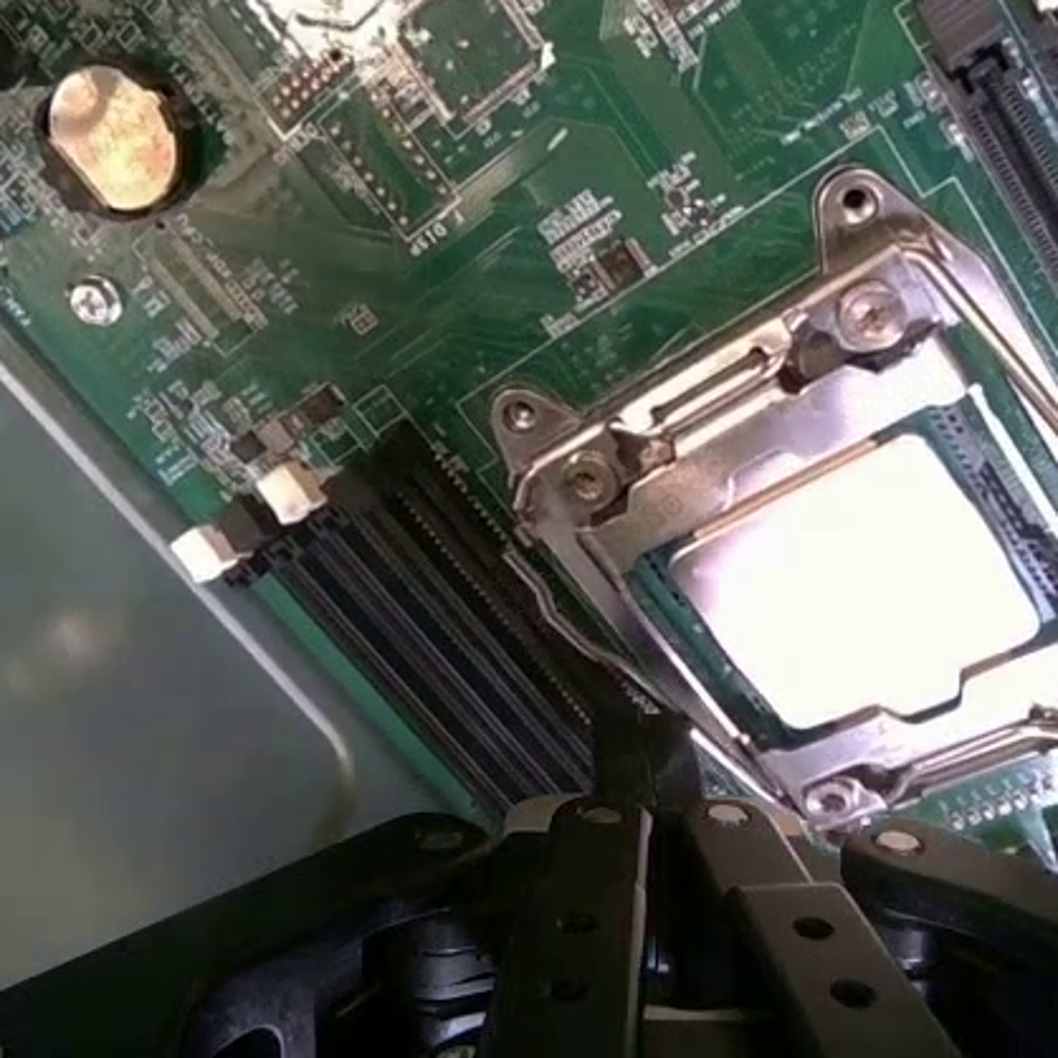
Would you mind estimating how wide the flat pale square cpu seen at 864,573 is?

4.2cm

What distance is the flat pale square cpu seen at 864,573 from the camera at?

The depth is 14.2cm.

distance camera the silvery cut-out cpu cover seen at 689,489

I'd estimate 14.2cm.

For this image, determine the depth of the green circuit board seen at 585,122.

Looks like 13.0cm.

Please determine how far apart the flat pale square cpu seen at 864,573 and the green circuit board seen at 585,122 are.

Just about 7.3cm.

